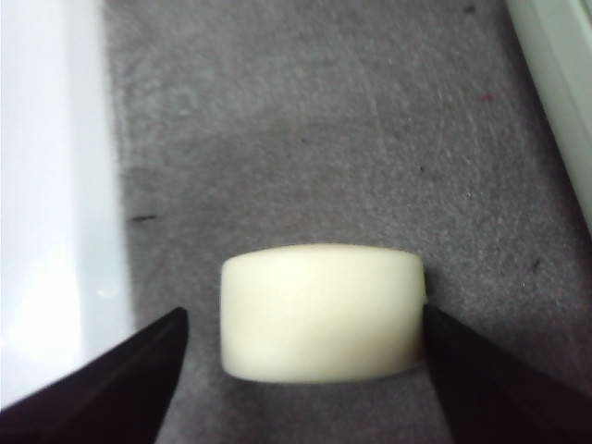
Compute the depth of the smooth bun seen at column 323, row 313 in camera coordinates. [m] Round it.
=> ~0.10 metres
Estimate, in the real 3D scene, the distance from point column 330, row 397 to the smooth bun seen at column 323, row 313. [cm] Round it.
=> ~5 centimetres
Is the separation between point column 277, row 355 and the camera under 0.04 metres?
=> Nope
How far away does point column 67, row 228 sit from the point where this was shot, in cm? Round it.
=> ~15 centimetres
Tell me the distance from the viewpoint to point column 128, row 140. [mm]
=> ~159 millimetres
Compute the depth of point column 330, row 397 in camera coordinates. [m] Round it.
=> ~0.14 metres
